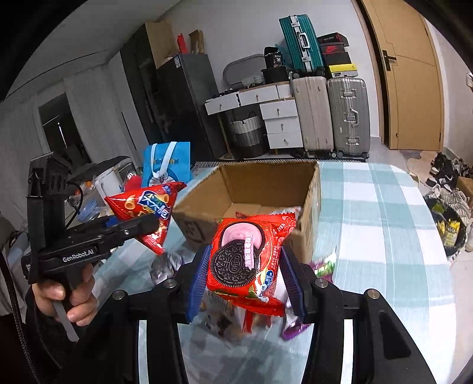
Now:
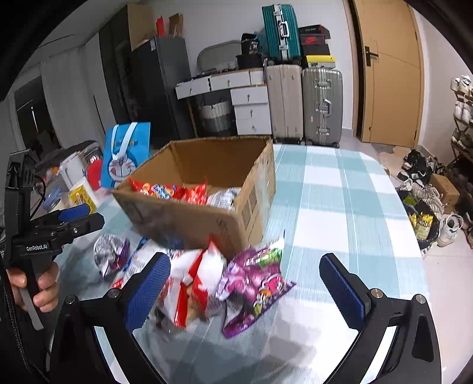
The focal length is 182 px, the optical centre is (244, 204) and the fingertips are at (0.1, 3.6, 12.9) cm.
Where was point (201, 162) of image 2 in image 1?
[253, 183]
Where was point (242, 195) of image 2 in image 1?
[305, 216]
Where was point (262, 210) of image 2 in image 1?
[313, 227]
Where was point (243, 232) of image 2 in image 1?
[305, 248]
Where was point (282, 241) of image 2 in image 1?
[334, 255]
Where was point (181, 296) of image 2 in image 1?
[248, 306]
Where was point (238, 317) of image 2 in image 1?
[296, 322]
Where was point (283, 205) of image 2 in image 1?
[328, 221]
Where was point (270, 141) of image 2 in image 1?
[317, 165]
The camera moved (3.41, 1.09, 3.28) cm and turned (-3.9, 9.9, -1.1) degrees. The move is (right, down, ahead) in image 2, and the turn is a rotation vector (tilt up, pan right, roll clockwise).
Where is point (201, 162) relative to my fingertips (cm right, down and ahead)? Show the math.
In image 1: (253, 183)
Lens distortion: too large to triangulate
Estimated depth ≈ 33.9 cm
Right of the camera ≈ -8.3 cm
Down from the camera ≈ -8.2 cm
From the fingertips = (right, down, depth) − fingertips = (-8.3, -8.2, 33.9) − (0.1, 3.6, 12.9) = (-8.4, -11.8, 21.0) cm
If I closed now, would that point be between the fingertips? no
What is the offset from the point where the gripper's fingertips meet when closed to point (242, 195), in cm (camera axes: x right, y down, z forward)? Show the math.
In image 1: (305, 216)
Lens distortion: too large to triangulate
Estimated depth ≈ 16.7 cm
Right of the camera = (x − centre x) × depth / focal length = (242 − 244) × 16.7 / 182 = -0.2 cm
Down from the camera = (y − centre y) × depth / focal length = (195 − 204) × 16.7 / 182 = -0.8 cm
From the fingertips = (right, down, depth) − fingertips = (-0.2, -0.8, 16.7) − (0.1, 3.6, 12.9) = (-0.3, -4.4, 3.8) cm
If I closed now, would that point be between the fingertips? no
